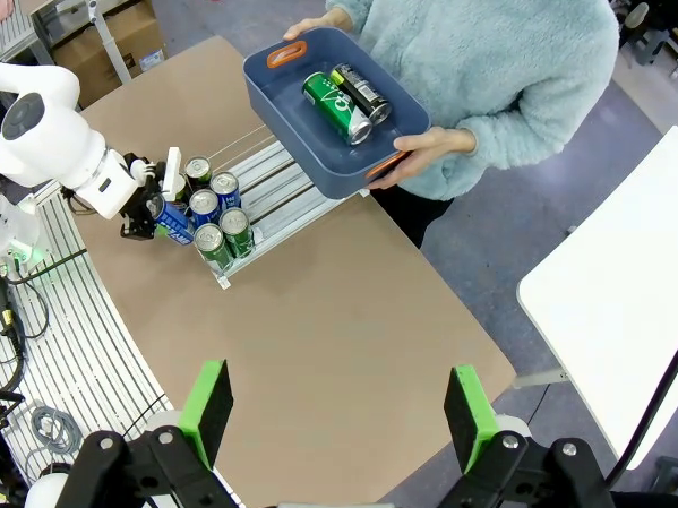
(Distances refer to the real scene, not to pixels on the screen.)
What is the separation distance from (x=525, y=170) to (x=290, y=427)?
75.44 inches

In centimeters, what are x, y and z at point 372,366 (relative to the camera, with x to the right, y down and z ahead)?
(6.6, 21.8, 76.8)

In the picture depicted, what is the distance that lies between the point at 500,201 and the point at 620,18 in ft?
10.075

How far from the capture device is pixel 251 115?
947 millimetres

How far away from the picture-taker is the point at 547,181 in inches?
80.51

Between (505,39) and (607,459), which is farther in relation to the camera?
(607,459)

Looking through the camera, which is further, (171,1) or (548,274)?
(171,1)

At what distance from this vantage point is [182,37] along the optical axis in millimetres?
2163

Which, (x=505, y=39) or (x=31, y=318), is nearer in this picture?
(x=505, y=39)

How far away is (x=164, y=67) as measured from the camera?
39.05 inches

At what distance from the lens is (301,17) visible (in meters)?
2.273

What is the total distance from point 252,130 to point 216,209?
298 mm

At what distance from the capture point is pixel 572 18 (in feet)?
1.487

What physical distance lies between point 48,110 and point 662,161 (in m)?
1.590

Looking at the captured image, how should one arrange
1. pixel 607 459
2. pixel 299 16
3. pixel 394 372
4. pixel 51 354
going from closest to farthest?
pixel 394 372
pixel 51 354
pixel 607 459
pixel 299 16

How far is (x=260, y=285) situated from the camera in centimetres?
80.5

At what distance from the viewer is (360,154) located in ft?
2.228

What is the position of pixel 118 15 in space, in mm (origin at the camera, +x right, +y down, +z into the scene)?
(-1217, -1335, 1744)

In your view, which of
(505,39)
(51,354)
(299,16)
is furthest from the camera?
(299,16)

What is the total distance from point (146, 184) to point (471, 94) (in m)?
0.547

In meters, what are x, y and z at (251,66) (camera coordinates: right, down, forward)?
(-0.149, -0.324, 0.638)

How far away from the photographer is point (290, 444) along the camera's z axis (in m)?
0.707

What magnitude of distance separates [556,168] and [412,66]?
5.953 ft
